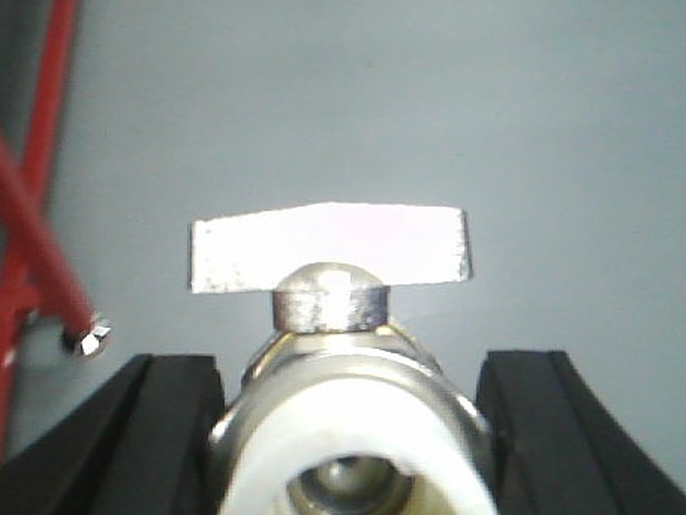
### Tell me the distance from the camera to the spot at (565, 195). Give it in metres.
1.41

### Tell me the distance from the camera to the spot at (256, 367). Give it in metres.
0.12

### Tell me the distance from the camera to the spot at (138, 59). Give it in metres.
1.73

